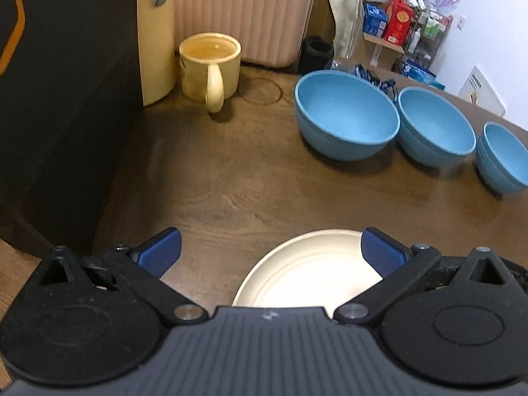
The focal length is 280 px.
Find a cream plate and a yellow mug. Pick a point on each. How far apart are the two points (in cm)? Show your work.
Cream plate: pixel (311, 271), depth ≈ 26.8 cm
Yellow mug: pixel (210, 69), depth ≈ 36.9 cm
Difference in the image plane ≈ 26.9 cm
Depth difference = 36.9 − 26.8 = 10.1 cm
Straight-line distance = √(difference in the image plane² + depth difference²) = √(26.9² + 10.1²) = 28.7 cm
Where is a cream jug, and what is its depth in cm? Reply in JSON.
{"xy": [156, 22], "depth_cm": 32.2}
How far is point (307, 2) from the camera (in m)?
0.403
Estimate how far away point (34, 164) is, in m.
0.151
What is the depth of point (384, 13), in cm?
173.1
